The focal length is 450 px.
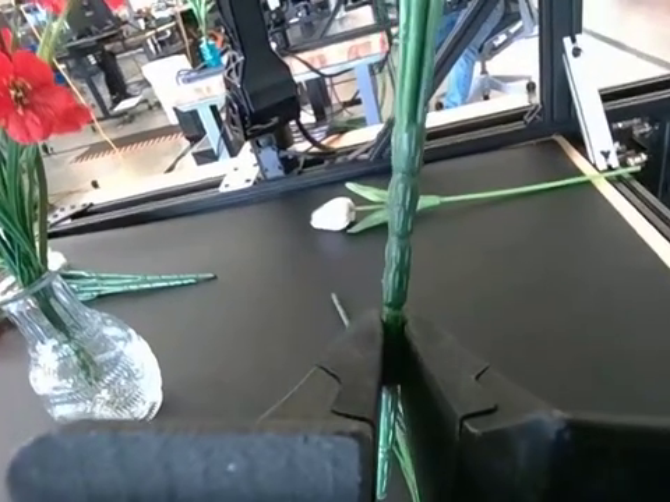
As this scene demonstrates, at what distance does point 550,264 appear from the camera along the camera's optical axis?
0.352m

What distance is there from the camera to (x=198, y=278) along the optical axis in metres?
0.471

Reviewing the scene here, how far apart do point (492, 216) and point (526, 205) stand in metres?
0.036

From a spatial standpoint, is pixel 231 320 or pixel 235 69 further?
pixel 235 69

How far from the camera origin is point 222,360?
363 mm

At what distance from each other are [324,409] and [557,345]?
273mm

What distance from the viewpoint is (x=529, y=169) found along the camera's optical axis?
19.02 inches

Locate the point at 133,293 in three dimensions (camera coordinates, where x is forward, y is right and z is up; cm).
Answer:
(48.7, -21.4, -4.5)

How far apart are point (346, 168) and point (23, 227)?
38.1 centimetres

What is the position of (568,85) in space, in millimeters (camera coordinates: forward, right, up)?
(495, 261, 185)

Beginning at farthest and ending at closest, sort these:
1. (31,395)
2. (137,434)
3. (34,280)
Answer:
1. (31,395)
2. (34,280)
3. (137,434)

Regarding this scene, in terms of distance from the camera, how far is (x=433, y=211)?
464 mm

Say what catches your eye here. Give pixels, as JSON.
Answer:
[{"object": "green stem", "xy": [402, 183]}]

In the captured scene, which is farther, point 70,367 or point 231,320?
point 231,320

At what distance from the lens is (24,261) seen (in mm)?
262

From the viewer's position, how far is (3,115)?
0.183 meters

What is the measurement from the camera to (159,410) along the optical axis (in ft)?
1.096
